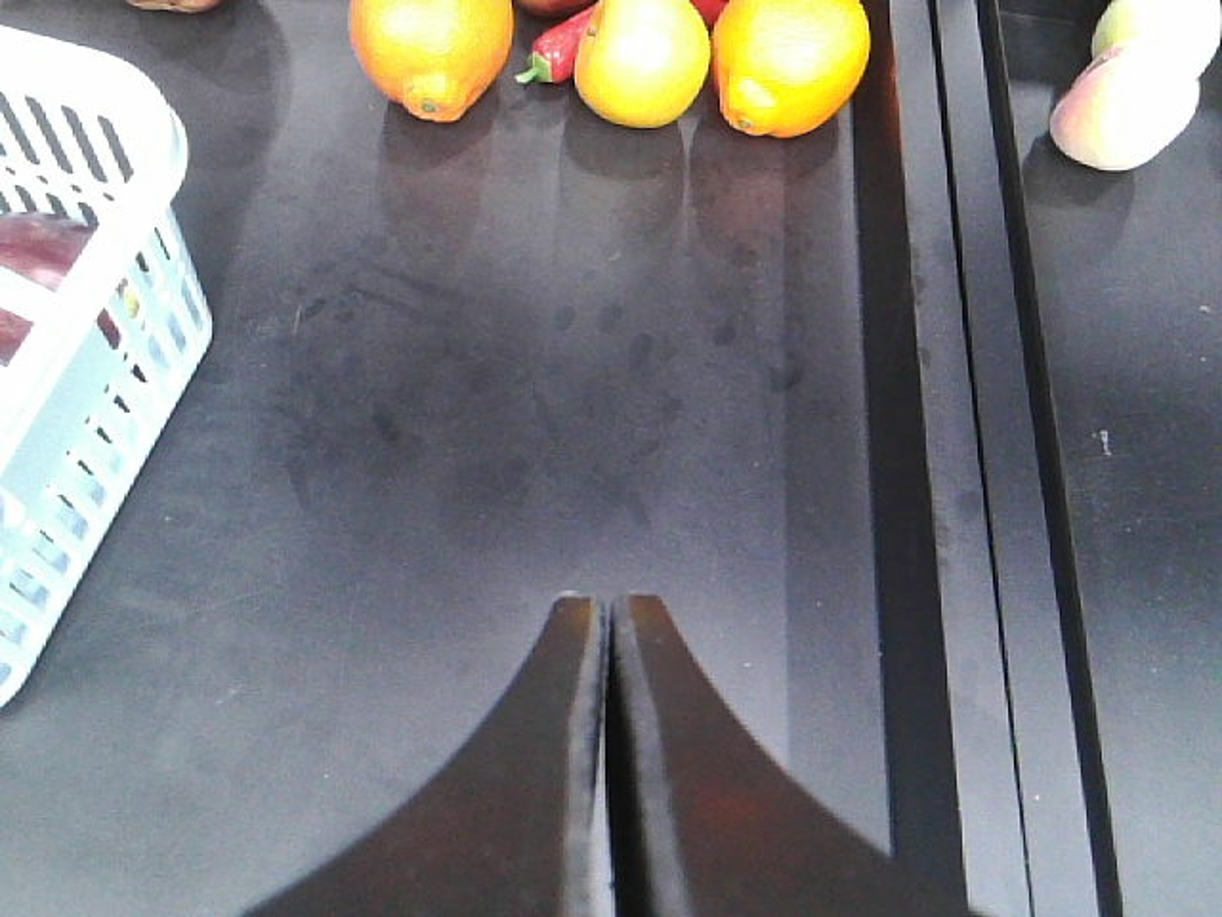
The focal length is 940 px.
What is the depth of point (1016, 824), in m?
0.37
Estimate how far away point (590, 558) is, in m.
0.46
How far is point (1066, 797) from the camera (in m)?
0.38
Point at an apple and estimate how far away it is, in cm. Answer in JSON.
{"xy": [1127, 106], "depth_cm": 56.8}
